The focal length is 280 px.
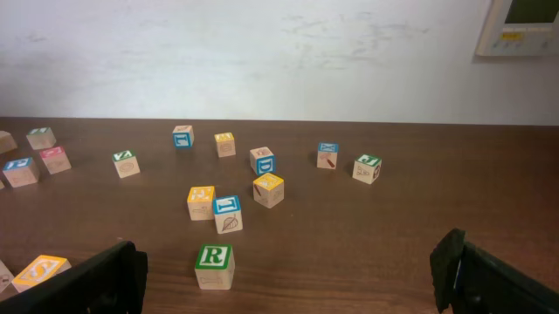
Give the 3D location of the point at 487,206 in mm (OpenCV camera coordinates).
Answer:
(278, 66, 370)

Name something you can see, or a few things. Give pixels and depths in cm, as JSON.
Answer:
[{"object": "white wall", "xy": [263, 52], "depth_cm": 55.6}]

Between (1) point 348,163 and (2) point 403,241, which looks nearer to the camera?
(2) point 403,241

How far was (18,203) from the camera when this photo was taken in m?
0.388

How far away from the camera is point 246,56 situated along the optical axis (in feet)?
1.846

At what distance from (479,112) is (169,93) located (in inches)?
25.95

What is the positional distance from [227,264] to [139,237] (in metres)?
0.136

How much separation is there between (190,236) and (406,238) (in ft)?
0.818

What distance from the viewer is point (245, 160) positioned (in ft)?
1.583

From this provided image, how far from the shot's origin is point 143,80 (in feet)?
1.979

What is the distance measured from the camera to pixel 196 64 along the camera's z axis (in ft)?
1.895

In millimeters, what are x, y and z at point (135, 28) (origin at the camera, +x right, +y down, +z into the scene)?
(-276, -250, 549)

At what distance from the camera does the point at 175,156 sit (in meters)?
0.495

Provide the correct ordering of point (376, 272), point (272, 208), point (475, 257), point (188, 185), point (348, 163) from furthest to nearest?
point (348, 163) > point (188, 185) > point (272, 208) > point (376, 272) > point (475, 257)

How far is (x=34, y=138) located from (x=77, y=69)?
0.579 feet

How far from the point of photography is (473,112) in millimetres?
588

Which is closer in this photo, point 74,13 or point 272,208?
point 272,208

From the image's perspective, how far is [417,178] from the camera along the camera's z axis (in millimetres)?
426
